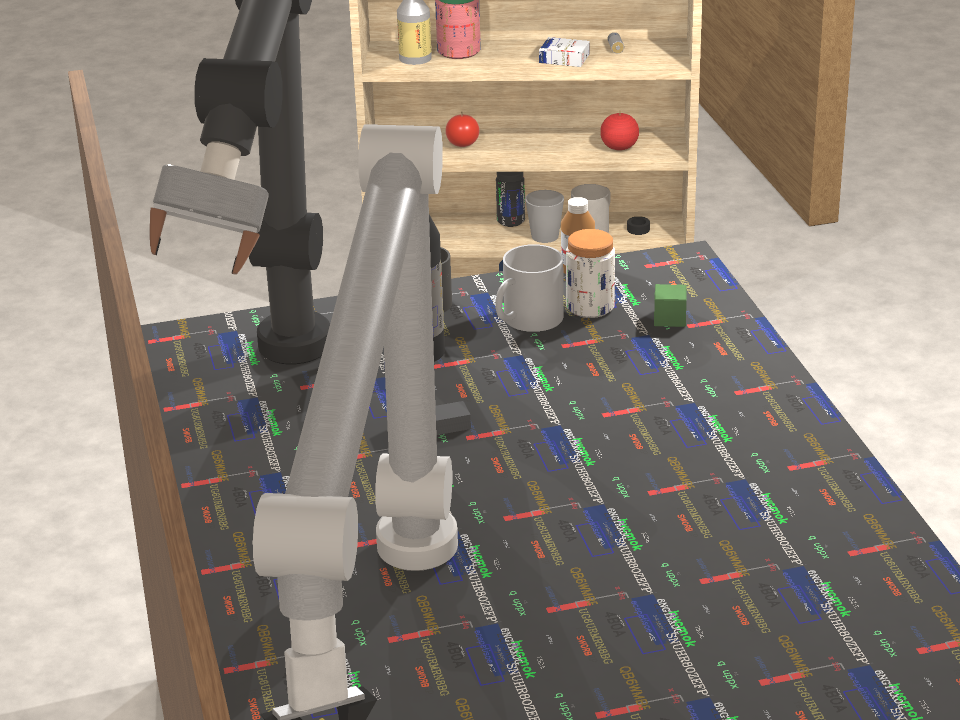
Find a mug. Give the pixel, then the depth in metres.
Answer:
(531,288), 2.798 metres

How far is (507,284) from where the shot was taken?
2.790 metres

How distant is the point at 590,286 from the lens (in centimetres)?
283.0

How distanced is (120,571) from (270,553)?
1.807 meters

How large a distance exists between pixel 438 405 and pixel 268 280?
1.043 feet

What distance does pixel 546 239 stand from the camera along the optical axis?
4.049 m

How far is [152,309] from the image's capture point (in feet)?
14.079

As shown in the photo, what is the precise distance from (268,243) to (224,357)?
20.3cm

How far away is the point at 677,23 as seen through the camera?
3.940 m

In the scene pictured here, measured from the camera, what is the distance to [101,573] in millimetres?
3482

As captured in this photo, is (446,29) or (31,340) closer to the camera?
(446,29)

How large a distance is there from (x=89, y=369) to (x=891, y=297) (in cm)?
172.4

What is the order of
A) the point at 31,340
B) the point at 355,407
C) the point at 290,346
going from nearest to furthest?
the point at 355,407
the point at 290,346
the point at 31,340

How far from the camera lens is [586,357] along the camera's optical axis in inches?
109.04

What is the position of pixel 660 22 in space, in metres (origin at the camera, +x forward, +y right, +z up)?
(3.941, 0.364, 0.680)

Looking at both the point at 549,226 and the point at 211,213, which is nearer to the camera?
the point at 211,213

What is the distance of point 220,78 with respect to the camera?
2338mm

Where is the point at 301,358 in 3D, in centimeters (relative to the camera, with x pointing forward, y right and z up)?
(276.7, -25.2, 0.2)
